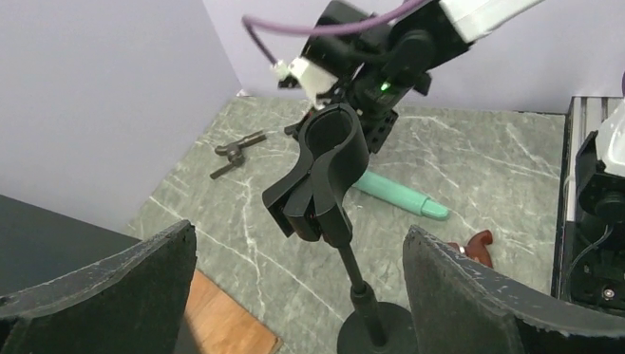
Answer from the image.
the surface at column 187, row 233 depth estimate - 13.8 cm.
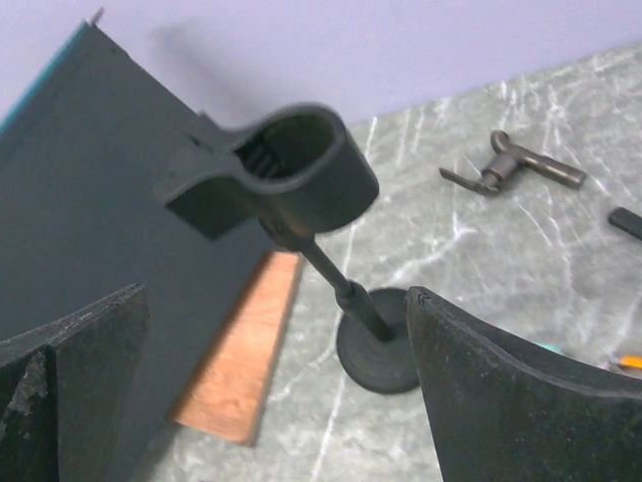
the surface at column 438, row 258 depth estimate - 48.0 cm.
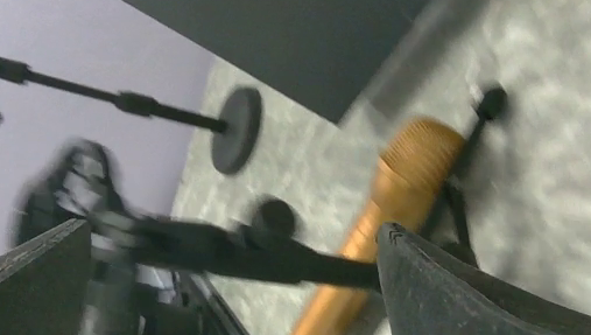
the surface at column 209, row 112 depth estimate - 71.9 cm.
